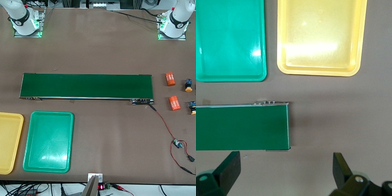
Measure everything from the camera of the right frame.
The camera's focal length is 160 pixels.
Which direction along each gripper axis, and how far, to get the fingertips on the yellow tray near (322, 36) in centimeters? right by 9.1; up by 22.0; forward by 37.4
